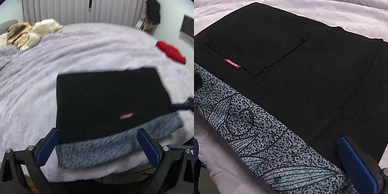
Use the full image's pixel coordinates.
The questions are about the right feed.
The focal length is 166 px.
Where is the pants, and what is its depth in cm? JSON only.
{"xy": [324, 74], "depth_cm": 15.2}
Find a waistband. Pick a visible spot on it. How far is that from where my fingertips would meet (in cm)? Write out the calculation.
Where the fingertips would meet: at (267, 137), depth: about 12.9 cm
Waistband: at (271, 141), depth: about 12.3 cm
Ahead = object depth - fingertip depth = 12.3 - 12.9 = -0.6 cm
Right of the fingertips: about 0.3 cm
Down from the fingertips: about 0.2 cm
Distance = sqrt(ahead^2 + right^2 + down^2) = sqrt((-0.6)^2 + 0.3^2 + 0.2^2) = 0.7 cm
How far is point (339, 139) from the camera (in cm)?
10.7
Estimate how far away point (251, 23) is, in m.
0.226
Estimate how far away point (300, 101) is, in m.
0.139
